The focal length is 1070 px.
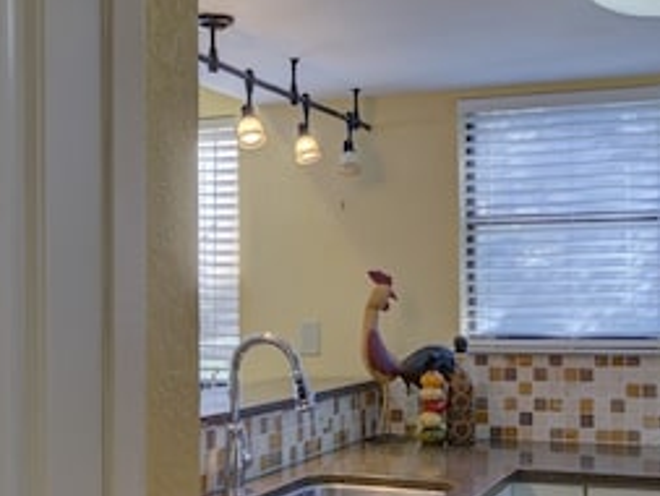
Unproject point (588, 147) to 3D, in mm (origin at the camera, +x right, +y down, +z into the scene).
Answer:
(872, -333, 3703)

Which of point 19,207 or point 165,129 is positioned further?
point 165,129

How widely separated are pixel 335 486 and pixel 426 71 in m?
1.42

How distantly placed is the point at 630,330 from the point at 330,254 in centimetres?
110

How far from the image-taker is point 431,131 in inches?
153

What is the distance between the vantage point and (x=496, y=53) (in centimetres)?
331

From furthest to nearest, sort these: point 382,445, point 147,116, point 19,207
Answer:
point 382,445 → point 147,116 → point 19,207

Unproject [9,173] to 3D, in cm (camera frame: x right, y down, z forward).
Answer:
(-28, -6, 95)

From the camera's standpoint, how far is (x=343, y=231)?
397 cm

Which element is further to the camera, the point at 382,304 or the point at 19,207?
the point at 382,304

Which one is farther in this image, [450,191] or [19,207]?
[450,191]

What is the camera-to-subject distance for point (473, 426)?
3659 millimetres

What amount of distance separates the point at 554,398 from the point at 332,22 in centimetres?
153

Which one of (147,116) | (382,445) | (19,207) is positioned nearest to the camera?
(19,207)

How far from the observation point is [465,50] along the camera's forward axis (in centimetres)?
327

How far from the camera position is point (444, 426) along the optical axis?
3548 millimetres

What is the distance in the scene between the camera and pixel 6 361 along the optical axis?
0.93 metres

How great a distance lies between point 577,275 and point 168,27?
2646 mm

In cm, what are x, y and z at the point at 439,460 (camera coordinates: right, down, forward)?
(33, 64, 320)

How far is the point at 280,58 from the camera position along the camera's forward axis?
3.31 meters

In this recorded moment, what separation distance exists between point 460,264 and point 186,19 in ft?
8.48

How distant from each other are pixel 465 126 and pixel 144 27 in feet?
8.95

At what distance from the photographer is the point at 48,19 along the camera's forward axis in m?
1.01
